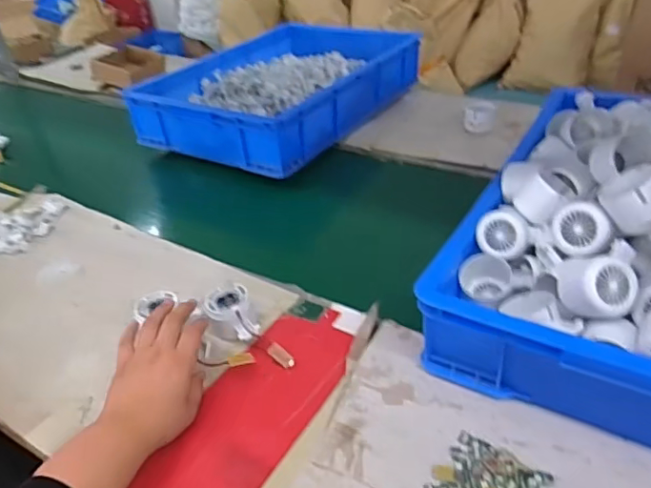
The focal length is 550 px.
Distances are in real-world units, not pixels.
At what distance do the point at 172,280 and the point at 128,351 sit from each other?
0.223 m

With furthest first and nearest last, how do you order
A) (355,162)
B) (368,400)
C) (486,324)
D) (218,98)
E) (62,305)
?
1. (218,98)
2. (355,162)
3. (62,305)
4. (368,400)
5. (486,324)

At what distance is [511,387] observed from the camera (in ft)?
1.910

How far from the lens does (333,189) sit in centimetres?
121.0

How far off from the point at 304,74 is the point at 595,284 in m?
0.874

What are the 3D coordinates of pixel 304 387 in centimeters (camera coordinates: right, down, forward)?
(-2.4, 16.7, 63.8)

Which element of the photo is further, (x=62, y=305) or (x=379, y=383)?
(x=62, y=305)

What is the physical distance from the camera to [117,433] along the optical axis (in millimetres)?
512

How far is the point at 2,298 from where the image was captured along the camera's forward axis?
826 millimetres

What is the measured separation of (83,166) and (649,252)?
72.14 inches

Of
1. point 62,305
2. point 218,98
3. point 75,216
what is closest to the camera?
point 62,305

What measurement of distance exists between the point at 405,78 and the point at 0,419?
3.693 feet

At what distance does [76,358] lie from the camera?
2.306 feet

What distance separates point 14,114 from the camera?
1.957 metres

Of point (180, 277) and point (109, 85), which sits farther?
point (109, 85)

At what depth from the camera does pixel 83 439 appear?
0.501 m

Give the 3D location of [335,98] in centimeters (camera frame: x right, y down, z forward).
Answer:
(2.1, -29.5, 111.5)

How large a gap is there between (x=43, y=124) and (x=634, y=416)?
2.017 m

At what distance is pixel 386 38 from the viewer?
1435mm

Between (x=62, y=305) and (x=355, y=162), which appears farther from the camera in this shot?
(x=355, y=162)

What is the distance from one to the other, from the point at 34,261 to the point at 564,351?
2.637 ft

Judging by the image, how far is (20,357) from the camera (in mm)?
719

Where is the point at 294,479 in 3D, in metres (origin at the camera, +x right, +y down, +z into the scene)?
(-0.030, 0.233, 0.544)
